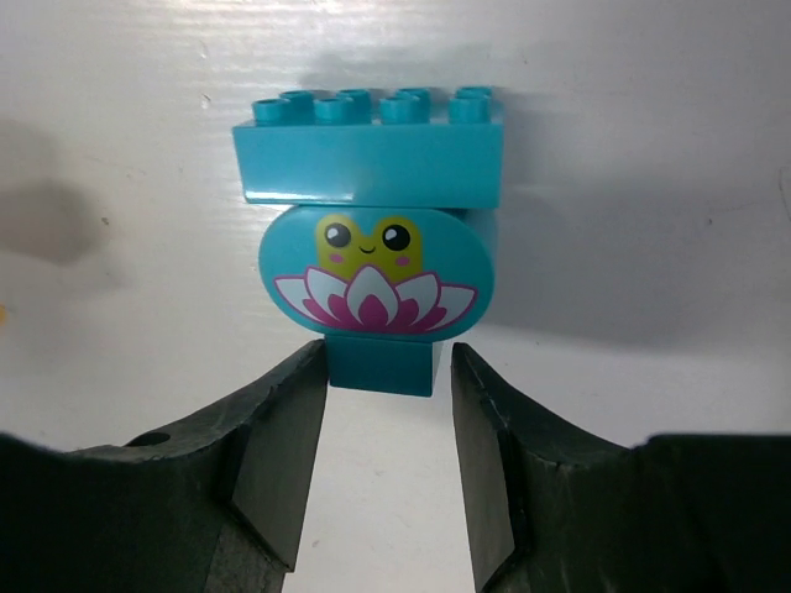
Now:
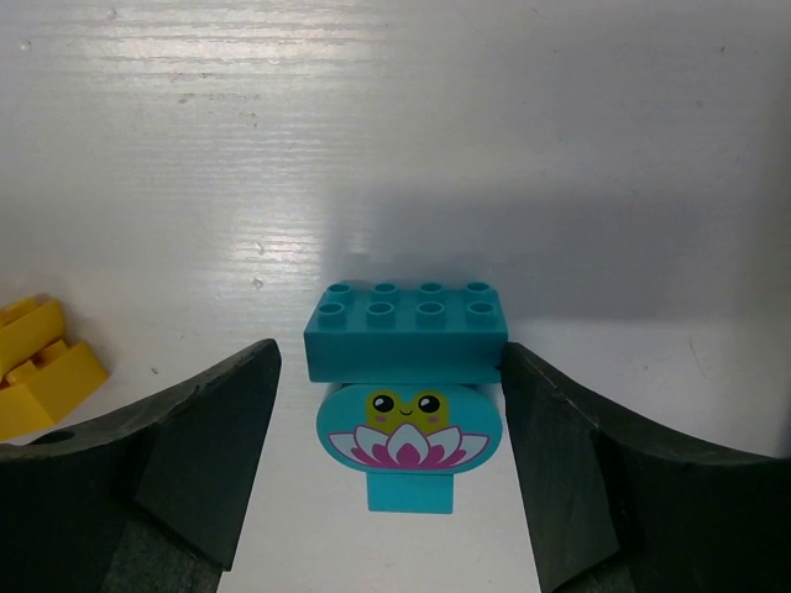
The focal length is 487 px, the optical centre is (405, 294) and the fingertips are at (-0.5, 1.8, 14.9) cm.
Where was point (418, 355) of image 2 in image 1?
[380, 158]
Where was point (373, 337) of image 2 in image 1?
[321, 134]
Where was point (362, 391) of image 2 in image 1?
[311, 216]
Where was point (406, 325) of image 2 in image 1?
[363, 117]
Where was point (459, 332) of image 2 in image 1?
[435, 127]
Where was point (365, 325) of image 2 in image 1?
[311, 117]
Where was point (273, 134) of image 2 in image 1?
out of view
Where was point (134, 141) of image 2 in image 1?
out of view
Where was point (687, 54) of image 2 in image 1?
out of view
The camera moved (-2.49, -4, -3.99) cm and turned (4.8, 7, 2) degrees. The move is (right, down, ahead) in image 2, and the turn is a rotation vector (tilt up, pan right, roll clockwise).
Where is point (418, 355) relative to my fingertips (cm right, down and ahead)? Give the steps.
Match in image 1: (380, 158)
Lens distortion: small
Corrected for the turn = (380, 158) rotated by (-4.8, -7, -2) degrees = (317, 201)
Disparity in y = 201 − 355 = -154 px
Pixels from centre = 201 − 294 = -93 px
Depth = (focal length × move down − pixels from centre × move ahead) / disparity = (487 × (-4) − (-93) × (-3.99)) / (-154) = (-1948 − 371.07) / (-154) = -2319.07 / (-154) = 15.1 cm
Right of the camera = (x − centre x) × depth / focal length = (418 − 405) × 15.1 / 487 = 0.4 cm
Down from the camera = (y − centre y) × depth / focal length = (355 − 294) × 15.1 / 487 = 1.9 cm
Offset = (right, down, depth) − fingertips = (0.4, 1.9, 15.1) − (-0.5, 1.8, 14.9) = (0.9, 0.1, 0.2) cm
Between the fingers? yes
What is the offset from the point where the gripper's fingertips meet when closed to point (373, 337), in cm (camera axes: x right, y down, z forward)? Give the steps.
Match in image 1: (321, 134)
Lens distortion: small
Corrected for the turn = (321, 134) rotated by (-4.8, -7, -2) degrees = (256, 178)
Disparity in y = 178 − 337 = -159 px
Pixels from centre = 178 − 294 = -116 px
Depth = (focal length × move down − pixels from centre × move ahead) / disparity = (487 × (-4) − (-116) × (-3.99)) / (-159) = (-1948 − 462.84) / (-159) = -2410.84 / (-159) = 15.2 cm
Right of the camera = (x − centre x) × depth / focal length = (373 − 405) × 15.2 / 487 = -1.0 cm
Down from the camera = (y − centre y) × depth / focal length = (337 − 294) × 15.2 / 487 = 1.3 cm
Offset = (right, down, depth) − fingertips = (-1.0, 1.3, 15.2) − (-0.5, 1.8, 14.9) = (-0.5, -0.5, 0.3) cm
Between the fingers? maybe
